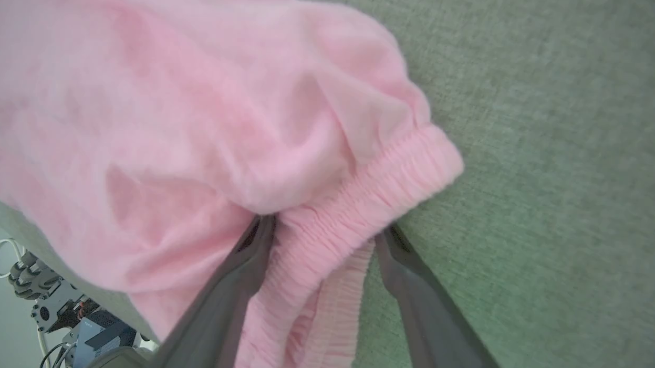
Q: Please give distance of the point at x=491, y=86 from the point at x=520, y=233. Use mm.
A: 46
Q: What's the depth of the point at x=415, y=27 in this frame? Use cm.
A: 7.7
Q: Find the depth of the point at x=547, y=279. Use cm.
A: 7.9
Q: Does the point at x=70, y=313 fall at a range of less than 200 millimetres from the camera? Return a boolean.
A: false
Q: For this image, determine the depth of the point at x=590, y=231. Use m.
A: 0.072
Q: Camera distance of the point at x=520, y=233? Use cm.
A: 8.0
